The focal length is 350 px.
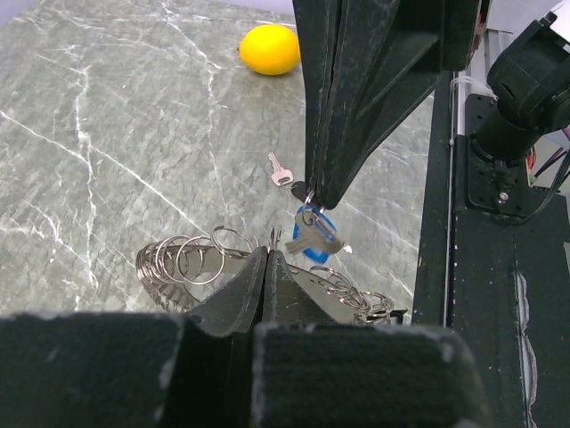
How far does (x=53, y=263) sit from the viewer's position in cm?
35.1

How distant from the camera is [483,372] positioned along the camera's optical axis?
304mm

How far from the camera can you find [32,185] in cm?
40.2

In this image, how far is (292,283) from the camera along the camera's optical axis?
0.104 m

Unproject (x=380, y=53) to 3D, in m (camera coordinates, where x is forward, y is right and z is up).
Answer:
(0.119, 0.033, 0.056)

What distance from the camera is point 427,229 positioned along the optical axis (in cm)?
38.6

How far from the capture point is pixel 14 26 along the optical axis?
0.572m

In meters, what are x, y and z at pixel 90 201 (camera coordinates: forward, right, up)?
(0.392, -0.219, 0.017)

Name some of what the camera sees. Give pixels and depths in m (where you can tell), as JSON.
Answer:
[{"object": "black-headed key", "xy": [299, 190]}, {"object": "blue-headed key", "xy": [313, 240], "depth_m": 0.158}, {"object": "keyring", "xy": [178, 262]}]

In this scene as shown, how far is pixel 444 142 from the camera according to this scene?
0.456m

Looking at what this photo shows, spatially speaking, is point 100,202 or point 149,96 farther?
point 149,96

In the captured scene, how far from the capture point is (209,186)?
407 millimetres

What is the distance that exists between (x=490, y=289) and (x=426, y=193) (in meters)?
0.125

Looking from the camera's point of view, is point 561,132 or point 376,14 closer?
point 376,14

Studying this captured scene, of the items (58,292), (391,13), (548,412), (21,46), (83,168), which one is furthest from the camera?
(21,46)

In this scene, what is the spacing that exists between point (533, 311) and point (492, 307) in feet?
0.122

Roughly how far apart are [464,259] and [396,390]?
14.90 inches

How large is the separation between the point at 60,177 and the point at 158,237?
15.3 cm
